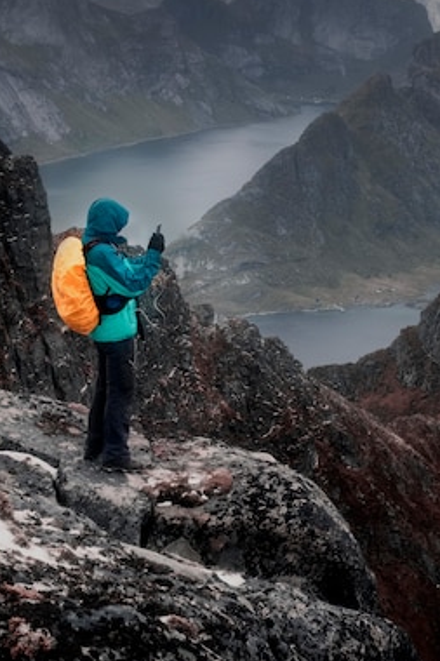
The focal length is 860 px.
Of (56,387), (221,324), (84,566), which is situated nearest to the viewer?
(84,566)

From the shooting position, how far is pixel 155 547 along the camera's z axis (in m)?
15.8

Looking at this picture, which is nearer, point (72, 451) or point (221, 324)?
point (72, 451)

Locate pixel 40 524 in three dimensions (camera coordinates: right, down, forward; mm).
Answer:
(-2602, 2816, 12825)

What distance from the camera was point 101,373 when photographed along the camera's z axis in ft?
54.9

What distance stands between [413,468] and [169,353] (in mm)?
15401

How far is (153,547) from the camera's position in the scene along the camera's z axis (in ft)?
51.9

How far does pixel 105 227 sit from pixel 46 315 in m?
29.5

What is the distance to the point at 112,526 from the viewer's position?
15472mm

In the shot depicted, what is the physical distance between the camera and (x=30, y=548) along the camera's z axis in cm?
1170

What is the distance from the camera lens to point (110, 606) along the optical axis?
34.7ft

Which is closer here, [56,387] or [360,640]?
[360,640]

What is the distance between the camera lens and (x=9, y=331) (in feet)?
134

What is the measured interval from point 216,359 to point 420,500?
548 inches

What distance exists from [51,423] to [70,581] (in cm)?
775

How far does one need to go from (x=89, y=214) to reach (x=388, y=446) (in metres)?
36.9

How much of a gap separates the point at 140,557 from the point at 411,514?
34.3 metres

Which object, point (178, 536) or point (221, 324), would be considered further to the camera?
point (221, 324)

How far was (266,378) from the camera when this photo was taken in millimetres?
49202

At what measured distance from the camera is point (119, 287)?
15119mm

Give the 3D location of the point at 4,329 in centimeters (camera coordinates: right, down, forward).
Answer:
(-982, -6, 3977)

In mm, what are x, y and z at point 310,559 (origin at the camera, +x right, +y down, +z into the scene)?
(1717, 4318, 16438)

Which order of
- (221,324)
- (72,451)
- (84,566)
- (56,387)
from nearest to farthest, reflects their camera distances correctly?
(84,566) → (72,451) → (56,387) → (221,324)
